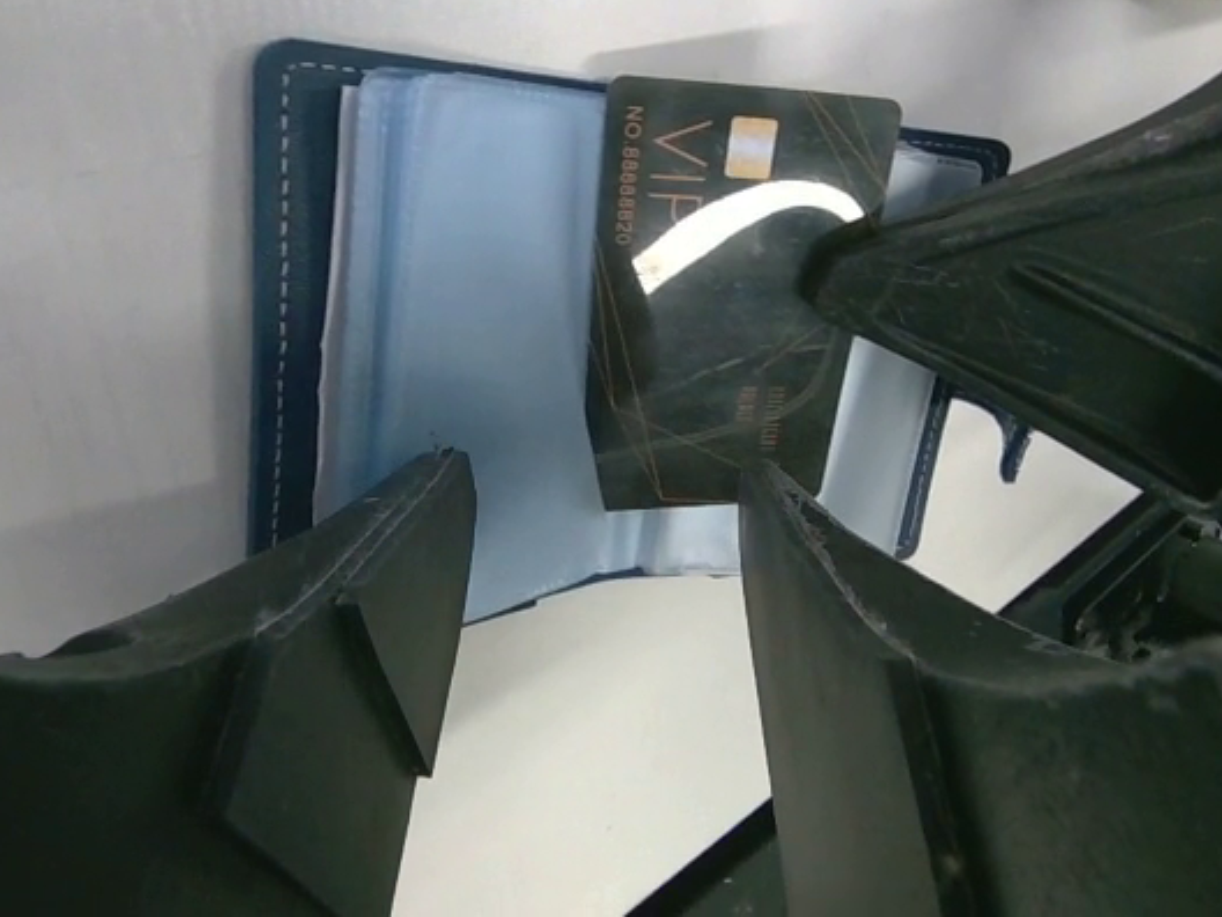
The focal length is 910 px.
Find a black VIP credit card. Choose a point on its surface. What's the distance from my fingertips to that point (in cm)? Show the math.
Where the fingertips would meet: pixel (604, 469), depth ≈ 15.0 cm
Black VIP credit card: pixel (718, 371), depth ≈ 18.0 cm
Ahead = object depth − fingertip depth = 18.0 − 15.0 = 3.0 cm
Right of the fingertips ≈ 2.2 cm
Down from the fingertips ≈ -1.6 cm
Straight-line distance = √(ahead² + right² + down²) = √(3.0² + 2.2² + (-1.6)²) = 4.0 cm
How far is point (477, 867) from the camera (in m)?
0.204
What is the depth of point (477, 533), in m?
0.168
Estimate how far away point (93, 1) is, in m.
0.111
